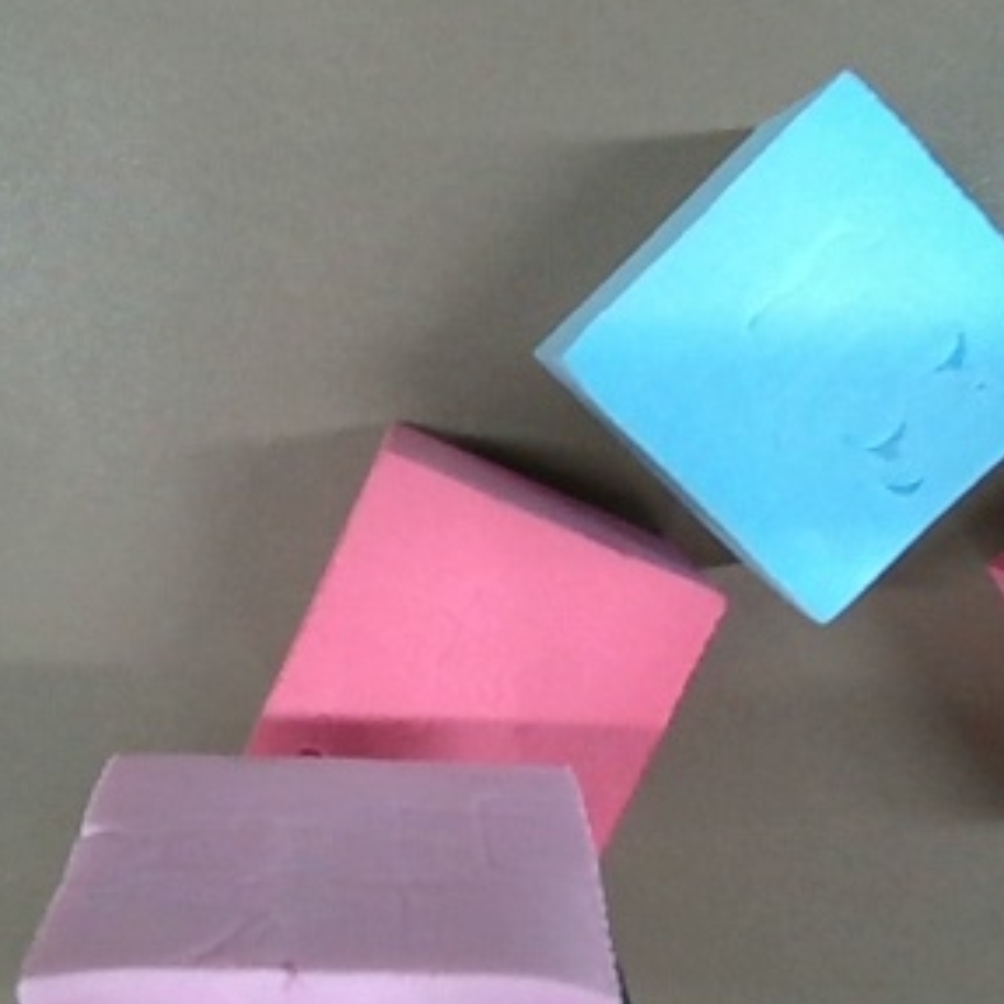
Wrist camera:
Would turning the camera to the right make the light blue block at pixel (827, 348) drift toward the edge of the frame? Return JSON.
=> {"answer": "no"}
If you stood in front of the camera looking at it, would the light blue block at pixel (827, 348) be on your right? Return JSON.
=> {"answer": "no"}
